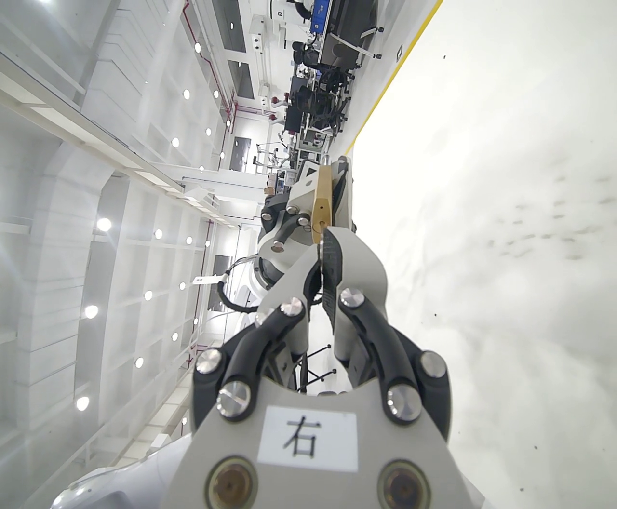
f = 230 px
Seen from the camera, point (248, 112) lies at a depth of 6.17 metres.
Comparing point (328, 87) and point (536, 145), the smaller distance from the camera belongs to point (536, 145).
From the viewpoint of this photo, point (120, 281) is 3.67 metres away.
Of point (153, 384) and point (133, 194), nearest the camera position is point (133, 194).
